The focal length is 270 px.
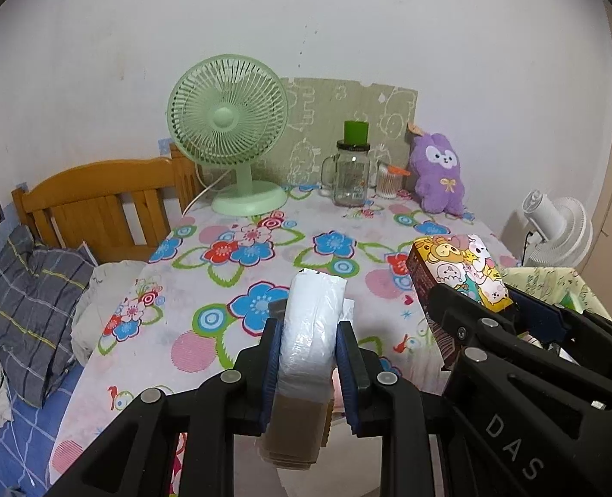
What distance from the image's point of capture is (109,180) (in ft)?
2.007

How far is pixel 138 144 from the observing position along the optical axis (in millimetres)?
595

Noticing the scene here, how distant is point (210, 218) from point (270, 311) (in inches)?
12.69

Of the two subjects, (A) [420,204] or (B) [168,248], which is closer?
(B) [168,248]

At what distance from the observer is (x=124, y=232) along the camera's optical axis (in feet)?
2.366

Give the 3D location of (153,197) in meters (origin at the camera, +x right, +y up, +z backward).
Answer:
(-0.432, 0.149, -0.657)

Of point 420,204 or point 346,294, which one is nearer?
point 346,294

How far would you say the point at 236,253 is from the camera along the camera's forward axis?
424 millimetres

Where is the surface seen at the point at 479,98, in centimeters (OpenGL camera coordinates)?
(48.4, 42.8, -53.7)

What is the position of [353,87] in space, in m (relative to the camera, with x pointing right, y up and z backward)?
(0.115, 0.393, -0.555)

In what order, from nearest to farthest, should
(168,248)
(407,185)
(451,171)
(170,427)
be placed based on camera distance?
(170,427) → (168,248) → (451,171) → (407,185)

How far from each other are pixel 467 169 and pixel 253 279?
2.238 ft

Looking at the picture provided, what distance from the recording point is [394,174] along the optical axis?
0.584 metres

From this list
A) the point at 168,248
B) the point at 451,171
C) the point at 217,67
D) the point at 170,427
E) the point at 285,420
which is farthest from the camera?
the point at 451,171

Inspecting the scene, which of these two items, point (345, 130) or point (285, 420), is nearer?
point (285, 420)

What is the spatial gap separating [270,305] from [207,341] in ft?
0.283

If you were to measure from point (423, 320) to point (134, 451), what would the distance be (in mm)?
331

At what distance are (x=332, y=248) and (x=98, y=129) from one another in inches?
29.91

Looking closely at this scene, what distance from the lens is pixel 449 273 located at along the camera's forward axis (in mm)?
122

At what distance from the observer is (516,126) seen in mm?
564

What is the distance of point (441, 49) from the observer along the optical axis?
47.4 centimetres

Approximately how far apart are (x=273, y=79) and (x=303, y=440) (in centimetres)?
46.4

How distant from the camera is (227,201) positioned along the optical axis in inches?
21.70
